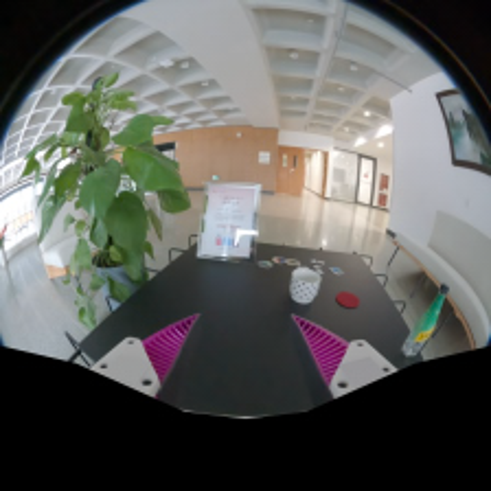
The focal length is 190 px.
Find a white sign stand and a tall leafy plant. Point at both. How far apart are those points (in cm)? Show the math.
White sign stand: at (229, 218), depth ≈ 79.9 cm
Tall leafy plant: at (106, 176), depth ≈ 42.2 cm
Gap in the image plane ≈ 35.1 cm
Depth gap = 79.9 - 42.2 = 37.7 cm
Total distance = √(gap in the image plane² + depth gap²) = √(35.1² + 37.7²) = 51.5 cm
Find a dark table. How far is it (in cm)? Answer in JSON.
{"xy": [231, 318], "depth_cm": 47.8}
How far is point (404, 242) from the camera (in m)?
1.433
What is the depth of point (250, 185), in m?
0.795
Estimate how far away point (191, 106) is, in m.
4.686
